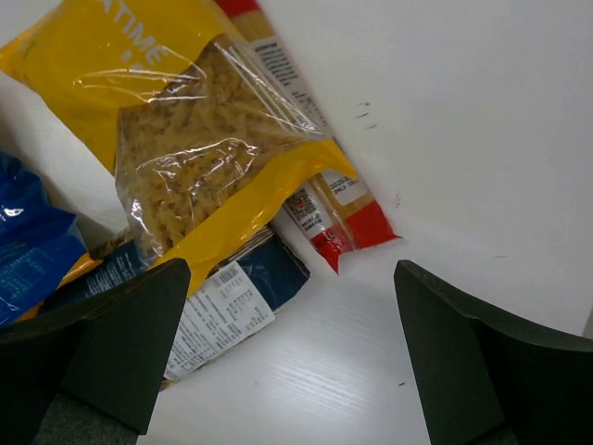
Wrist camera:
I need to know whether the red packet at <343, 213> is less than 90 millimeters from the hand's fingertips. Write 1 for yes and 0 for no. 0
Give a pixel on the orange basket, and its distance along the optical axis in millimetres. no orange basket in this image
